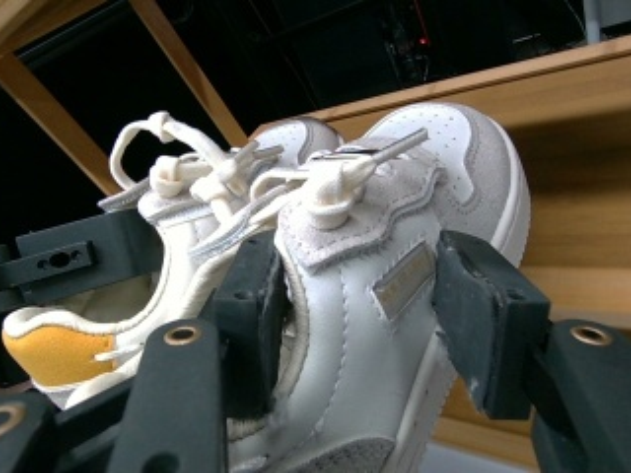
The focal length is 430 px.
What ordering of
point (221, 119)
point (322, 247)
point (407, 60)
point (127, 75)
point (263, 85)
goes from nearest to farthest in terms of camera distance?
point (322, 247) < point (221, 119) < point (127, 75) < point (263, 85) < point (407, 60)

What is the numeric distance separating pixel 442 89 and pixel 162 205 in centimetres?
27.1

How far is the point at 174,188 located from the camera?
161mm

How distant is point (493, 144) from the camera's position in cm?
14.4

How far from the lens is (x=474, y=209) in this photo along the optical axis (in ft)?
0.405

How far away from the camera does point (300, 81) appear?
5.344ft

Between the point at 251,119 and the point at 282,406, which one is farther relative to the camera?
the point at 251,119

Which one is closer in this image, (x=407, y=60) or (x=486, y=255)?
(x=486, y=255)

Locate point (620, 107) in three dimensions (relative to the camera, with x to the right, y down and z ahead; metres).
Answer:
(0.171, -0.072, 0.235)

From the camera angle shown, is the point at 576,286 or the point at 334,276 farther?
the point at 576,286

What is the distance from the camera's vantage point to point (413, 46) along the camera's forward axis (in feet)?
6.196

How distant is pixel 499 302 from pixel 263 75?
1.539 m

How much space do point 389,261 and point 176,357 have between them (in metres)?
0.050

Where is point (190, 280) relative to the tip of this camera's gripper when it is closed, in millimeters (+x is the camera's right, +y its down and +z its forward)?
(-49, 5, 18)

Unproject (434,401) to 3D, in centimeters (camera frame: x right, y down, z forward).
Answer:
(2.7, 3.7, 9.6)

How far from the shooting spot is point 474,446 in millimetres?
310

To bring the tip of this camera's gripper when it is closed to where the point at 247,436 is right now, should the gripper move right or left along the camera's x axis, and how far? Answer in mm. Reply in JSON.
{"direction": "left", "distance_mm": 24}

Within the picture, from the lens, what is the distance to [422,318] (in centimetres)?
9.7

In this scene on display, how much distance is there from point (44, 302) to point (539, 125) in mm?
268

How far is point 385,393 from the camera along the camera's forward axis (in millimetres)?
88

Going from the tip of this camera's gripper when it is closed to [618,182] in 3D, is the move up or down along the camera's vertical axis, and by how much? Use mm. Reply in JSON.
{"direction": "up", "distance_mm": 34}

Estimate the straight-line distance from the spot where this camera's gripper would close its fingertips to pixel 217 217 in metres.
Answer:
0.055

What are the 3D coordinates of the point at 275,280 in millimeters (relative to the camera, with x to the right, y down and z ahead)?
(-8, 9, 83)

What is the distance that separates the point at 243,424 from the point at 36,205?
1171mm

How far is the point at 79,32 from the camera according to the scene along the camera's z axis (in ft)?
3.520

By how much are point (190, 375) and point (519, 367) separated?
0.054 meters

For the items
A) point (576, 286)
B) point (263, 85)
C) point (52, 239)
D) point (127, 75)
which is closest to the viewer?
point (52, 239)
